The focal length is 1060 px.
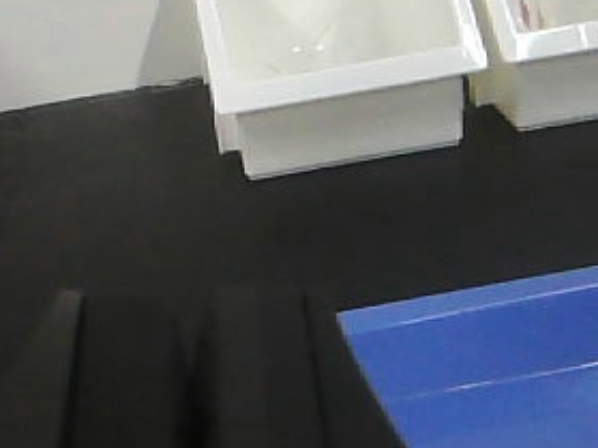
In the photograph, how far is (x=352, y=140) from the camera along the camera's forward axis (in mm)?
630

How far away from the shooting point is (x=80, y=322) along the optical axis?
4.14 inches

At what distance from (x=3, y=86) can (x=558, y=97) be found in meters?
0.405

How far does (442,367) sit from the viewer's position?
1.402 feet

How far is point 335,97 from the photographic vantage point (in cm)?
59.8

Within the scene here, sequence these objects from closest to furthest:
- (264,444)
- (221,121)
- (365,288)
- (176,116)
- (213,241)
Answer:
(264,444), (365,288), (213,241), (221,121), (176,116)

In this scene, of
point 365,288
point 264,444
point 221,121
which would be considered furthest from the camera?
point 221,121

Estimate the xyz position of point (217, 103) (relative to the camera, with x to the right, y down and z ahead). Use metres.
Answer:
(-0.045, -0.066, 0.585)

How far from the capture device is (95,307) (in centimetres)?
10.8

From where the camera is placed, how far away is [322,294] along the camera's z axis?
0.516 meters

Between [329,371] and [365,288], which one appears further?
[365,288]

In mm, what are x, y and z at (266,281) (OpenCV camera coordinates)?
(-16, 29, 532)

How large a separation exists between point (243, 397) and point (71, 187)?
586 millimetres

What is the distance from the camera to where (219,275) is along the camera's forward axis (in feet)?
1.779

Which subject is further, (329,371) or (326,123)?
(326,123)

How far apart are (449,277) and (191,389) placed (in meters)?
0.426

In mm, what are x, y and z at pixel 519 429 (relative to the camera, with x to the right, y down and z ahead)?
(79, 74, 409)

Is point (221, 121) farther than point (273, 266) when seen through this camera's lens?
Yes

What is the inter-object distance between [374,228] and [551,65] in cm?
15.7

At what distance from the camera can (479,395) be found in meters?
0.428

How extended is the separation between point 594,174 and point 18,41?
0.426m

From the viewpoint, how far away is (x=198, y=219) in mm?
600
